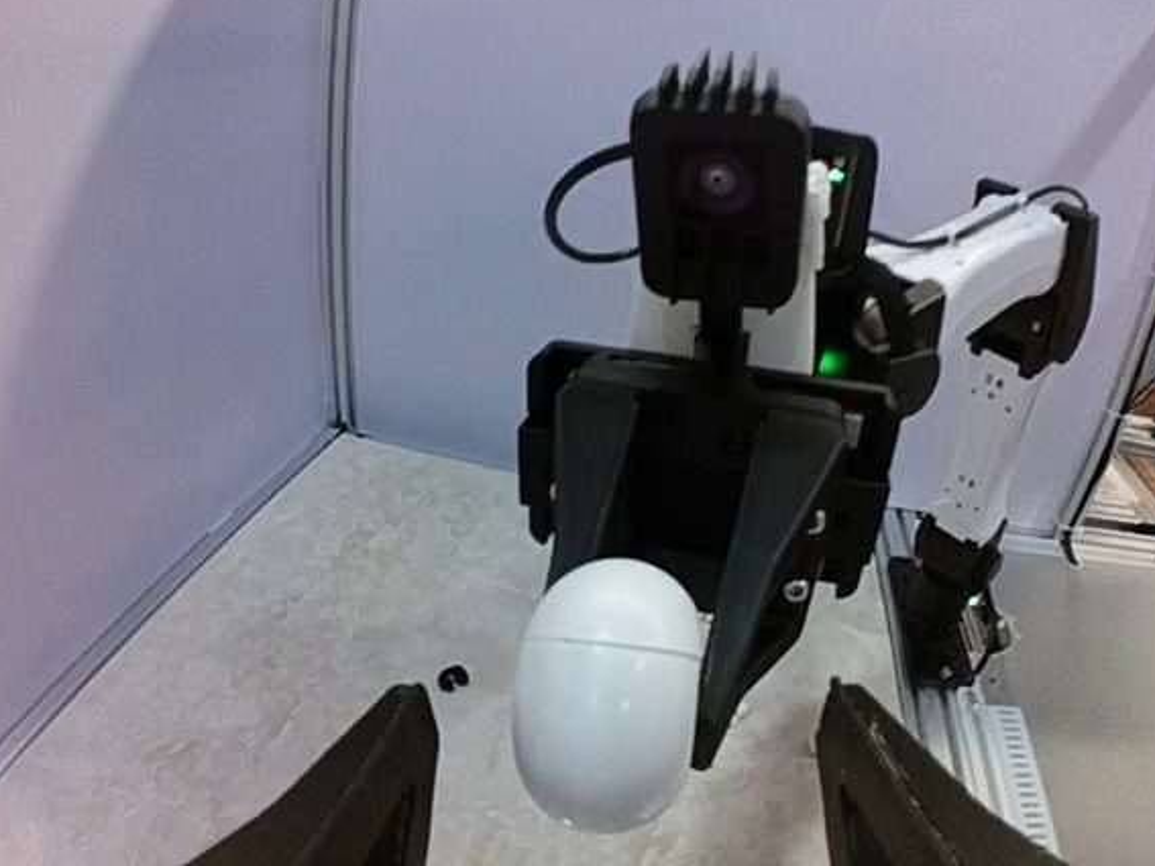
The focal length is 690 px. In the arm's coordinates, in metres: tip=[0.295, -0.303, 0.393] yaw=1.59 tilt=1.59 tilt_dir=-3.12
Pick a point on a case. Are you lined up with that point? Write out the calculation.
Case: pixel (612, 693)
Going straight down, the gripper lands at: (625, 726)
Gap right in the picture ~ -0.003 m
Gap up in the picture ~ -0.008 m (measured parallel to the ground, though from here the point appears above the landing spot)
Picture right, in the arm's axes = (cos(yaw), sin(yaw)) = (cos(1.59), sin(1.59)) = (-0.019, 1.000)
Picture up, in the arm's axes = (-sin(yaw), cos(yaw)) = (-1.000, -0.019)
Move = gap right * picture right + gap up * picture up = -0.003 * (-0.019, 1.000) + (-0.008) * (-1.000, -0.019) = (0.008, -0.003) m
Goal = tip + move = (0.295, -0.303) + (0.008, -0.003) = (0.303, -0.306) m
Distance to move = sqrt(0.008**2 + (-0.003)**2) = 0.009 m
Lined up (within 0.02 m)? 0.009 < 0.02, so yes
